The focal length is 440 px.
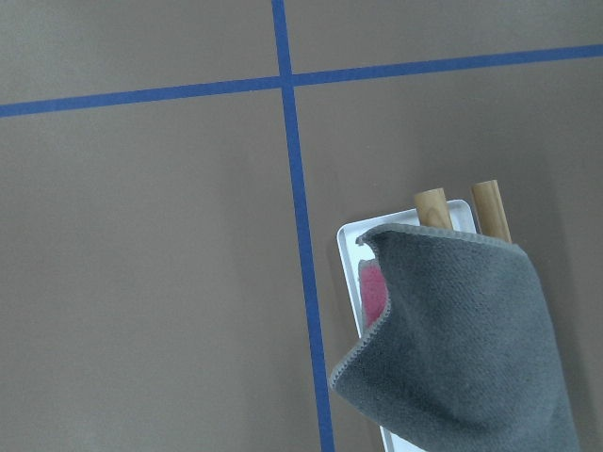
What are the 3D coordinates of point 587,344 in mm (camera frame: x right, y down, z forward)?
(222, 90, 339)

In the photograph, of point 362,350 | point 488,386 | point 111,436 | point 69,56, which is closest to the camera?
point 488,386

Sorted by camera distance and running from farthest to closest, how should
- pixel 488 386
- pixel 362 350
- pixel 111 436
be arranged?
pixel 111 436, pixel 362 350, pixel 488 386

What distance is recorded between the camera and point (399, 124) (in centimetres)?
35.1

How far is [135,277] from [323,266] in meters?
0.146

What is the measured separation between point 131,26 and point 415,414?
0.349 m

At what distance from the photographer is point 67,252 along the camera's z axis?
0.339 m

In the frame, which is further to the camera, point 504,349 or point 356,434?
point 356,434

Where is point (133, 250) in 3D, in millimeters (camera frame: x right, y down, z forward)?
(-130, 17, 339)

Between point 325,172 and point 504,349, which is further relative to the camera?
point 325,172

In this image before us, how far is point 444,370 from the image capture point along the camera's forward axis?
0.213 metres

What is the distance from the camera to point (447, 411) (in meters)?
0.216

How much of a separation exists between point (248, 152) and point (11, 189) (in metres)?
0.187

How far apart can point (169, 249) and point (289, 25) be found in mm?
204

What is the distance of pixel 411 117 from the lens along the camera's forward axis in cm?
35.1

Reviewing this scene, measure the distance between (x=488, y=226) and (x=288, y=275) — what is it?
15.3 centimetres

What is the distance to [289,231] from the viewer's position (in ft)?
1.124

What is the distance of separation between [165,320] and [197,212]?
8.7cm

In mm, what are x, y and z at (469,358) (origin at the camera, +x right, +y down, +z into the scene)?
(79, 61, 206)

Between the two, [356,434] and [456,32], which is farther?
[456,32]

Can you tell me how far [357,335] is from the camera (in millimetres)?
337

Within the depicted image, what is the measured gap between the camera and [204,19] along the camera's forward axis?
355 mm

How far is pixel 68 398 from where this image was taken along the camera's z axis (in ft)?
1.083
